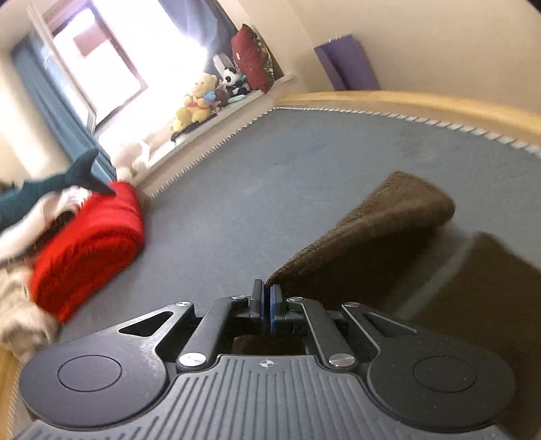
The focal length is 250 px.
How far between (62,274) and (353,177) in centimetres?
101.1

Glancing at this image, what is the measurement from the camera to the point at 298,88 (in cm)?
137.6

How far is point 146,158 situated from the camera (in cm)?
131.0

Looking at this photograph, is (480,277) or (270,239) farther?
(270,239)

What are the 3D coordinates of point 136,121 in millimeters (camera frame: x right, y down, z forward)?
(-1102, -872, 1739)

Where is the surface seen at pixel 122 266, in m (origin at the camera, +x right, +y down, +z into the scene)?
(-0.545, 0.142, 0.811)

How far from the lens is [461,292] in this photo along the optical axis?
22.8 centimetres

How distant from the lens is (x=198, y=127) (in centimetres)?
129.6

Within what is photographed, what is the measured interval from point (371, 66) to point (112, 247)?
1413 millimetres

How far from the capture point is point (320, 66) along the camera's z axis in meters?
1.336

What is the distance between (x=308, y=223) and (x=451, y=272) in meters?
0.278

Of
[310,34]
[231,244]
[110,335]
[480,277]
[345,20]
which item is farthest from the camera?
[310,34]

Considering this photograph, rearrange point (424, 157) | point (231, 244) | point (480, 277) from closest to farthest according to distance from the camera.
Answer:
point (480, 277) < point (424, 157) < point (231, 244)

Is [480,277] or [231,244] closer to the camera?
[480,277]

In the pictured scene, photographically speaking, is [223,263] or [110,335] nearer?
[110,335]

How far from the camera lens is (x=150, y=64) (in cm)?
164.2

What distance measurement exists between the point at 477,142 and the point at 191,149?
1.306 meters

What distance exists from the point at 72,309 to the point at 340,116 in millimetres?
1285

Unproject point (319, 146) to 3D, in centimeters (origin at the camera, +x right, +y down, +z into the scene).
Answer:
(13.9, -23.2, 69.1)

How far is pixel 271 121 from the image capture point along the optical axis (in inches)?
45.93

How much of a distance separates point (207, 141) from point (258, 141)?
0.446 m

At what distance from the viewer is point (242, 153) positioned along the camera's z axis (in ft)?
3.314

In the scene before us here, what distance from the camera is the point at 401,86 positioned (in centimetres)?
97.5
